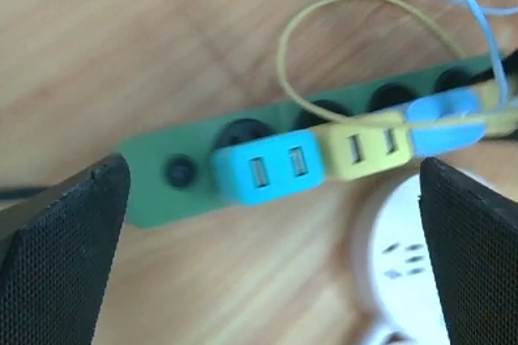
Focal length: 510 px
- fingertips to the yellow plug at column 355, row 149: 9.0 centimeters
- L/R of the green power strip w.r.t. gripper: left
